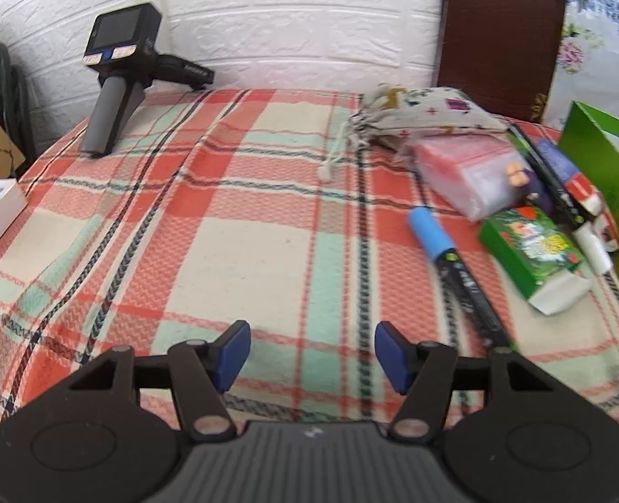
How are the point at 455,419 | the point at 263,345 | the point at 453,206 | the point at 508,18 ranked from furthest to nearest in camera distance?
1. the point at 508,18
2. the point at 453,206
3. the point at 263,345
4. the point at 455,419

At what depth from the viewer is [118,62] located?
0.279 meters

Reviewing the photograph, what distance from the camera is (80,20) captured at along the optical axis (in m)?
0.341

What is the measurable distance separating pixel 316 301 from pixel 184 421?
12.7 cm

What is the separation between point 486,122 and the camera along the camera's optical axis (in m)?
0.252

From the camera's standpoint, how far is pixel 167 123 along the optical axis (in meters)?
0.334

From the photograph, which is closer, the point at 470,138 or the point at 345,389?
the point at 345,389

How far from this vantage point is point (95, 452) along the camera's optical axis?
0.148 feet

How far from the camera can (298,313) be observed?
178 mm

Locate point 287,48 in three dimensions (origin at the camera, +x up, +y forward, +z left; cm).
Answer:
(26.8, 38.9, 2.9)

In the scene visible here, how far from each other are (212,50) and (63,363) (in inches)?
16.62

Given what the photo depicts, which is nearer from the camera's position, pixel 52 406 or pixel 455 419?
pixel 52 406

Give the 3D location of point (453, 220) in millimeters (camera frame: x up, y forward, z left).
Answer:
(22, 230, -105)

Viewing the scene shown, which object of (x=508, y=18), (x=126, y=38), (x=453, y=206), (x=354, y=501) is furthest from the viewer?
(x=508, y=18)

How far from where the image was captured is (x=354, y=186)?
25.5 cm

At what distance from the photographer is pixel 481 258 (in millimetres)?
204

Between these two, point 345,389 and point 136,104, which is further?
point 136,104

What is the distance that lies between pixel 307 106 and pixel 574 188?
0.286 metres

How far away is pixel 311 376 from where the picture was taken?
15.5cm

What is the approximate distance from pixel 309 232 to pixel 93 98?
49.4cm

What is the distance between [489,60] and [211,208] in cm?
38.9

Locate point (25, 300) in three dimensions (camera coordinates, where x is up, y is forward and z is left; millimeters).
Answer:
(-35, 173, 199)

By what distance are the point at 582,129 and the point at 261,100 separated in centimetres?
36.7
